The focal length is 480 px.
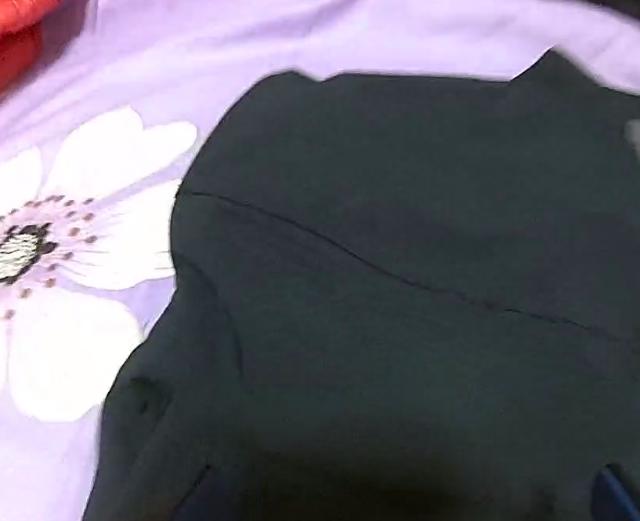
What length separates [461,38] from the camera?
385 millimetres

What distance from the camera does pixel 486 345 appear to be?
0.152 metres

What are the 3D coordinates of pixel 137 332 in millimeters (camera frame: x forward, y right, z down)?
(197, -80, 28)

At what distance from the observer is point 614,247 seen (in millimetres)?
179

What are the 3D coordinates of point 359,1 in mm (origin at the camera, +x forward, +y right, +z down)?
(395, 26, -238)

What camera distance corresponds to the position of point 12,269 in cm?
22.7

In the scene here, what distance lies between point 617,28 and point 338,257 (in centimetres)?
40.7

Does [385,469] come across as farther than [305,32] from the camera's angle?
No

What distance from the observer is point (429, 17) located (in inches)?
15.31

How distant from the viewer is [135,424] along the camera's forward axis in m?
0.157

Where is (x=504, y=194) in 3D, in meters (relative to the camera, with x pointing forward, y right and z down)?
(0.199, 0.079, -0.030)

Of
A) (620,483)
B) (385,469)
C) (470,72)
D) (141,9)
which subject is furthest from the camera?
(141,9)

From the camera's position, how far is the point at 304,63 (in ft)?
1.209

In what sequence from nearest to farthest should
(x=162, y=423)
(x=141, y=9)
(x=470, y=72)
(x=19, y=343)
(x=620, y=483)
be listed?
1. (x=620, y=483)
2. (x=162, y=423)
3. (x=19, y=343)
4. (x=470, y=72)
5. (x=141, y=9)

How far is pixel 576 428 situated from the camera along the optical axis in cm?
13.3

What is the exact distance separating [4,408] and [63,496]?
54 mm

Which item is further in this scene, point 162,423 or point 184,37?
point 184,37

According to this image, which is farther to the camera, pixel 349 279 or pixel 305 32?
pixel 305 32

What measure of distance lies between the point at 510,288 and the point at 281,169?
10.4 centimetres

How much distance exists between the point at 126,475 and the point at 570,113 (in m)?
0.330

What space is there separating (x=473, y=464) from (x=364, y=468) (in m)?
0.033

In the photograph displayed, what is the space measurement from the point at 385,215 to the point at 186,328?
86 mm

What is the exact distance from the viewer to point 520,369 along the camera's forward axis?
0.147 metres
